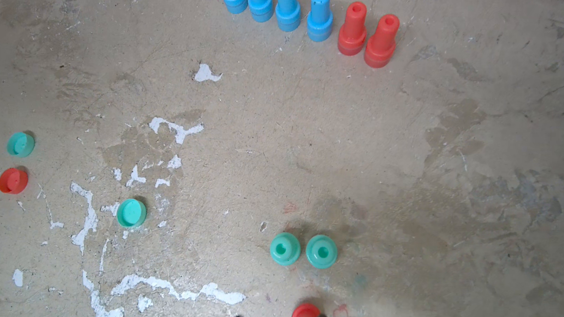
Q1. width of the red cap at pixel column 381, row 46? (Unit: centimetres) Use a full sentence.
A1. The real width of the red cap at pixel column 381, row 46 is roughly 2.4 cm.

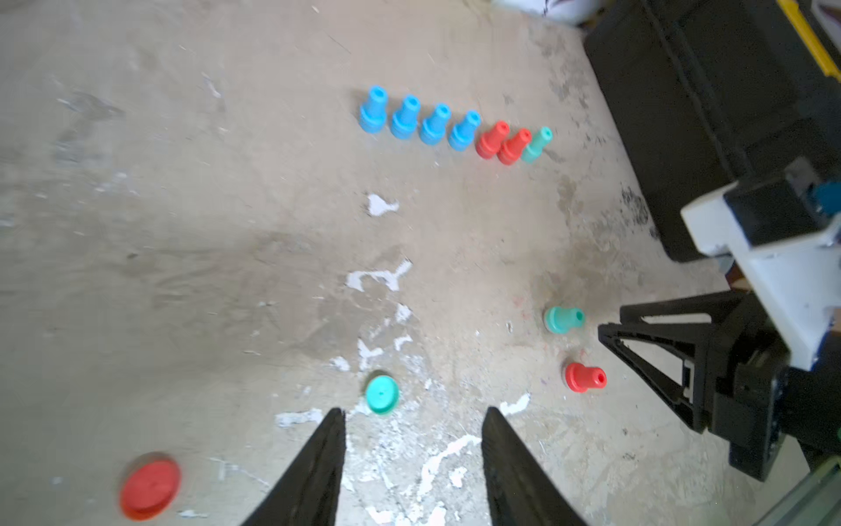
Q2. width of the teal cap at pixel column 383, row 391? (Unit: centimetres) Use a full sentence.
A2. The real width of the teal cap at pixel column 383, row 391 is roughly 2.6 cm.

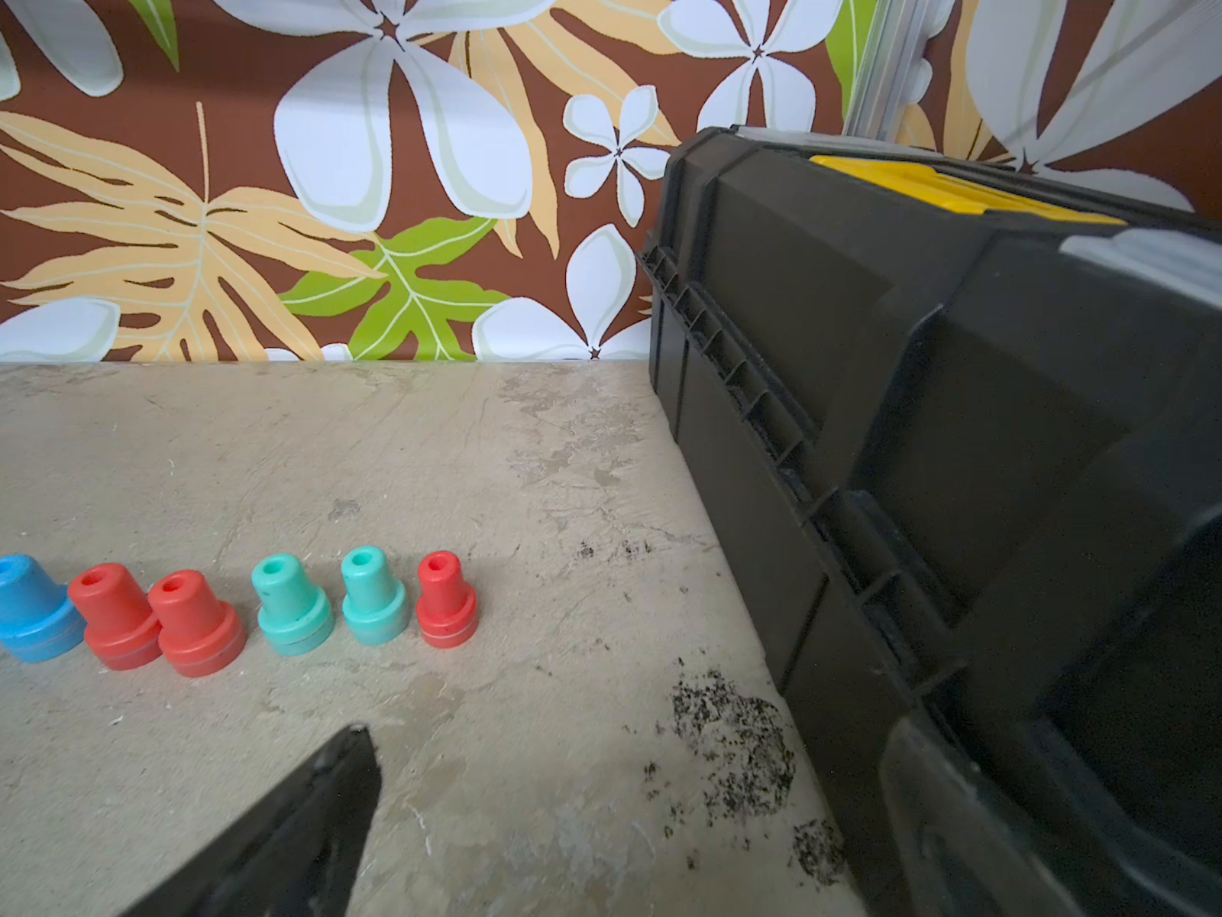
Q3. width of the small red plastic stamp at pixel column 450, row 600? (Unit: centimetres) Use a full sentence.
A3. The real width of the small red plastic stamp at pixel column 450, row 600 is roughly 2.5 cm.

